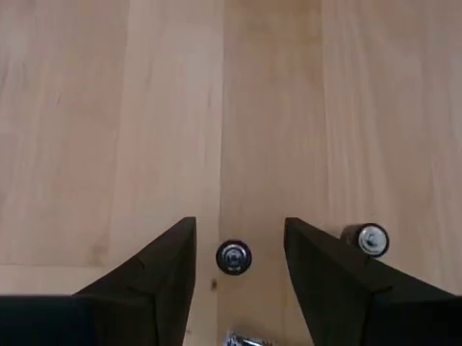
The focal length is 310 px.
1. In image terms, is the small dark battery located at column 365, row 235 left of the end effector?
No
